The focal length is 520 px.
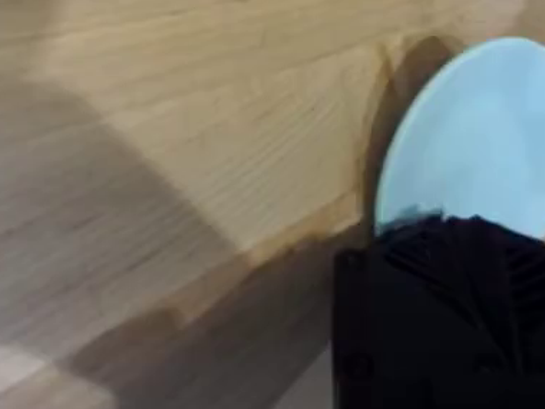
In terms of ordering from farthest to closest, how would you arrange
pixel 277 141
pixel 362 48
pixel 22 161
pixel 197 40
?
pixel 362 48
pixel 277 141
pixel 197 40
pixel 22 161

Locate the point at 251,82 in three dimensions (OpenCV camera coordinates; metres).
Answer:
(-0.005, -0.032, 0.139)

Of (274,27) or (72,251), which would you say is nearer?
(72,251)

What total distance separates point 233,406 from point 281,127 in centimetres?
8.1

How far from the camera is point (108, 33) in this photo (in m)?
0.111

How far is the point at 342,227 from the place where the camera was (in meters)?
0.176

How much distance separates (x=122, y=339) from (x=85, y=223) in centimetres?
2.9

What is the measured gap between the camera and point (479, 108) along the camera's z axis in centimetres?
19.2

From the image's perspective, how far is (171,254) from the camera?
13.0 cm

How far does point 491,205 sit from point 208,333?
0.128 metres

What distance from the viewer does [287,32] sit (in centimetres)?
14.5

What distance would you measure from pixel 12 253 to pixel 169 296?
39 mm

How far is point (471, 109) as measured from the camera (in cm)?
19.2

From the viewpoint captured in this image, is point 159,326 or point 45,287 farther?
point 159,326

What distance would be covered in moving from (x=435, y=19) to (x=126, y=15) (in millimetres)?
132

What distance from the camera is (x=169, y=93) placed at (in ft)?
0.402

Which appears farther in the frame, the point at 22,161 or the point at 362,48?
the point at 362,48

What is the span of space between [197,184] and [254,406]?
72 mm

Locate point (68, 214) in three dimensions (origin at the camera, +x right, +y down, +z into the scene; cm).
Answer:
(-4.1, 0.2, 11.1)

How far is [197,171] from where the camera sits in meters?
0.131

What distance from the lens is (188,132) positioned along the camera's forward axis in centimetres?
12.8

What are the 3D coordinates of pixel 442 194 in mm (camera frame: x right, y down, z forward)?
(66, -4, 196)

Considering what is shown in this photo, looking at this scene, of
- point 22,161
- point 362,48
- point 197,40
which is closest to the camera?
point 22,161
